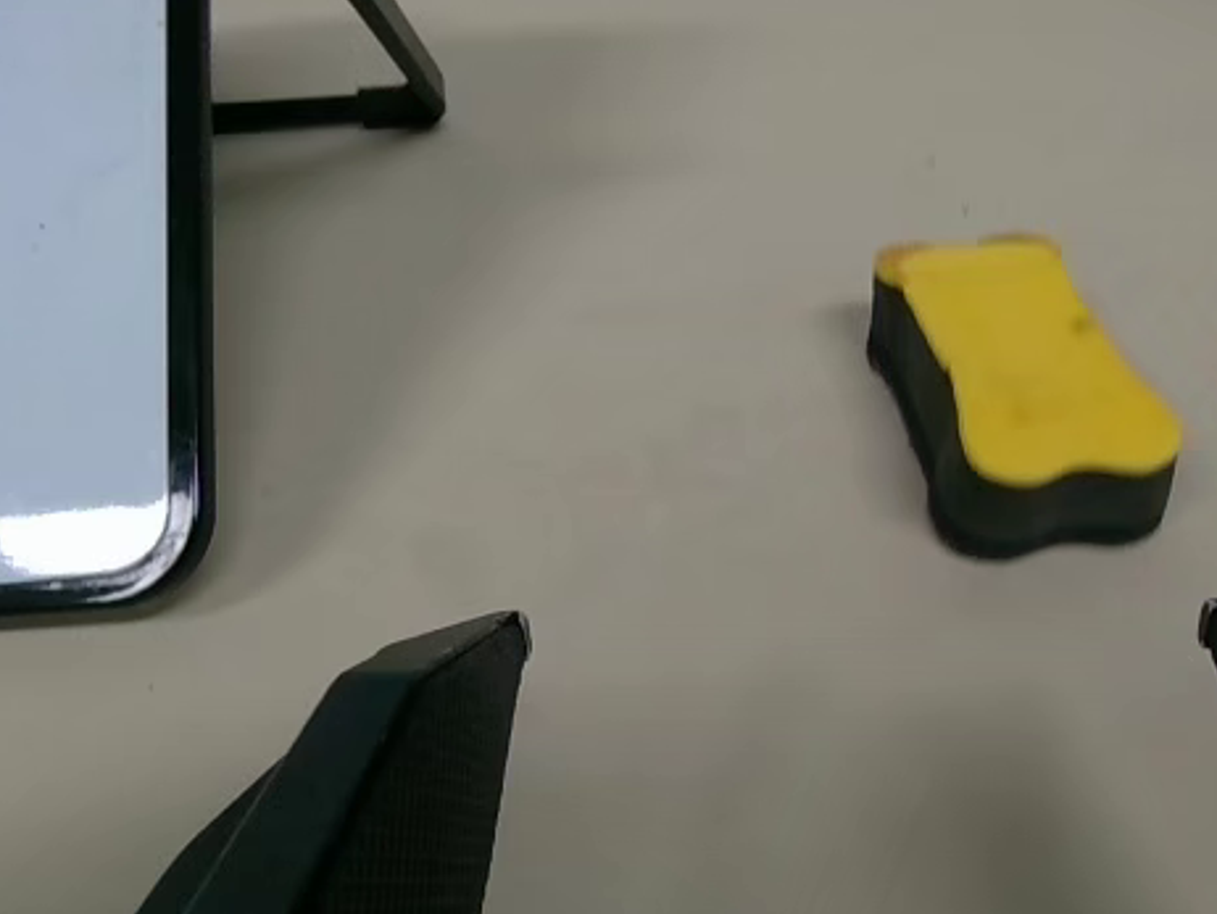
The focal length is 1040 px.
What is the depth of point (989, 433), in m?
0.164
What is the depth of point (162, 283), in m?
0.160
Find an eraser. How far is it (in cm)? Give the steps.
Position in the image: (1028, 396)
Edges: (909, 436), (1120, 353)
Size in the image = sqrt((1120 - 909)^2 + (436 - 353)^2) = 227 px
True size: about 3.9 cm
Depth = focal length * true size / size in the image = 1040 * 3.9 / 227 = 17.9 cm
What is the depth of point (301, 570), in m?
0.170
